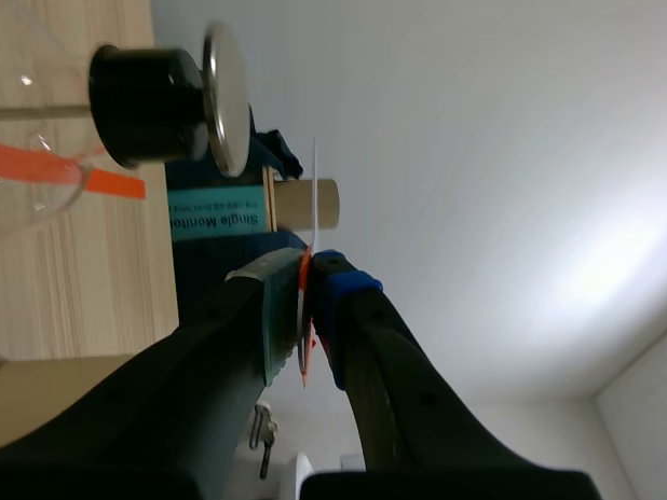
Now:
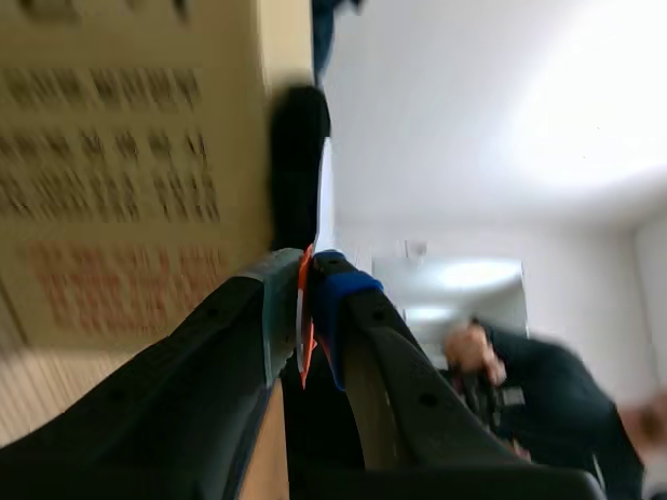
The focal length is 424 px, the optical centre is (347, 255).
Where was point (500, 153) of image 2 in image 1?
[448, 343]
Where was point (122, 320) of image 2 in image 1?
out of view
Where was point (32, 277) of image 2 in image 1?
out of view
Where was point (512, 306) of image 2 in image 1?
hidden
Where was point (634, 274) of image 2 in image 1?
[608, 443]
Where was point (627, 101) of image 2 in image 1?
[546, 293]
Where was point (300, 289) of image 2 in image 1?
on the gripper
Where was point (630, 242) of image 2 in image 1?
[594, 410]
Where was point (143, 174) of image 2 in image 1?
out of view
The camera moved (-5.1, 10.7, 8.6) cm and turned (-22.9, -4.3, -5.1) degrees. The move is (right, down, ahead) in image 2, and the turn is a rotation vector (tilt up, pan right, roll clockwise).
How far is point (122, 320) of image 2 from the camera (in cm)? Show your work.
Same point in image 1: out of view, so can't triangulate
Depth by eye ≈ 14.7 cm
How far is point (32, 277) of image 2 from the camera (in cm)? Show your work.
Same point in image 1: out of view, so can't triangulate
Depth by eye ≈ 14.2 cm
